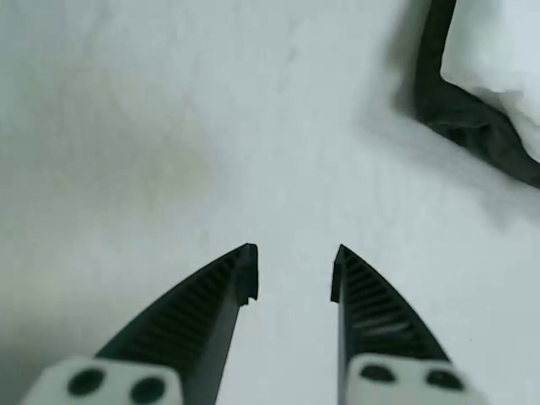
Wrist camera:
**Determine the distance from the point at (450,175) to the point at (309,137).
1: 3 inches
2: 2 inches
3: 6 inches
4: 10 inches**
1

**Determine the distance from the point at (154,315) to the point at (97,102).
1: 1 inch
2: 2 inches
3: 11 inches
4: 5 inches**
4

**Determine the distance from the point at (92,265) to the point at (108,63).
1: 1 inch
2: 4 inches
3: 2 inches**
2

